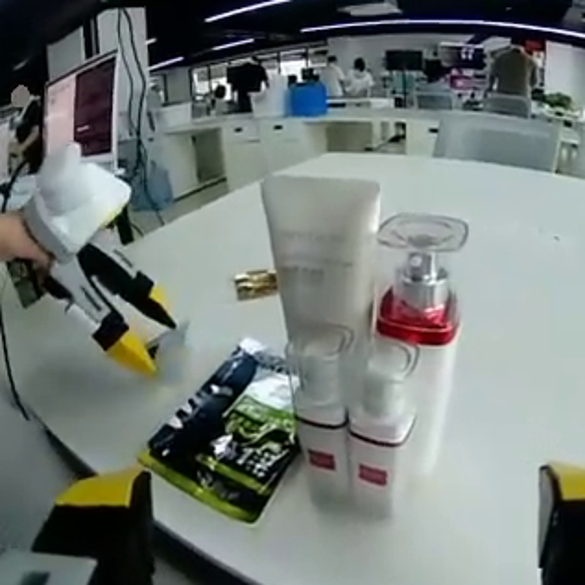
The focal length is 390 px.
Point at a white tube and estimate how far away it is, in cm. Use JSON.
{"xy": [323, 220], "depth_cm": 16.7}
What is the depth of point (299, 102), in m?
2.71
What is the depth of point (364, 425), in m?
0.17
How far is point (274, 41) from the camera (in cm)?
480.3
